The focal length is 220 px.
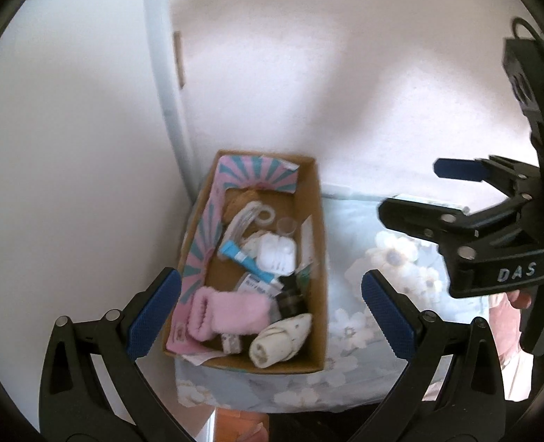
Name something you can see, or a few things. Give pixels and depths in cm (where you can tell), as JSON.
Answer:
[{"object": "fluffy pink sock", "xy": [230, 314], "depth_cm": 25.3}, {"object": "white earbud case", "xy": [275, 253], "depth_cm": 32.3}, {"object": "open cardboard box", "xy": [308, 274], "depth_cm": 27.7}, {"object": "rolled white sock", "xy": [280, 339], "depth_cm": 20.8}, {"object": "blue floral cloth", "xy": [376, 327]}]

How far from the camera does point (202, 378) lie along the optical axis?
0.813 feet

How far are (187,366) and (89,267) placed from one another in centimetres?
21.2

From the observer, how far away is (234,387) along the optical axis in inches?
9.64

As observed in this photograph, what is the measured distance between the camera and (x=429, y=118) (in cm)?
25.7

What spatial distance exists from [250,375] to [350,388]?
0.157 meters

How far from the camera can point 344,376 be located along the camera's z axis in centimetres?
24.9

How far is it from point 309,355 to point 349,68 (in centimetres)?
37.8

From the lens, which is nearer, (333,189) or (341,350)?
(341,350)

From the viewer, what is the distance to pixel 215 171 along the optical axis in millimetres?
334

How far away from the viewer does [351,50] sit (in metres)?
0.195

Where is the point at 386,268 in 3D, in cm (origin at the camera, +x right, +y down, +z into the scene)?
(21.5, 8.9, 35.7)

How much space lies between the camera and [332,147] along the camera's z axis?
331mm

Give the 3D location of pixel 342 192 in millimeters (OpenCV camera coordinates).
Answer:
(144, -58, 419)

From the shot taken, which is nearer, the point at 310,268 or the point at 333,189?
the point at 310,268

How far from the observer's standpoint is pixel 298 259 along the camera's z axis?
1.053 ft

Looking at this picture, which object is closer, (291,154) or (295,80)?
(295,80)

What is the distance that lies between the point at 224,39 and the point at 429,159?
0.400 m
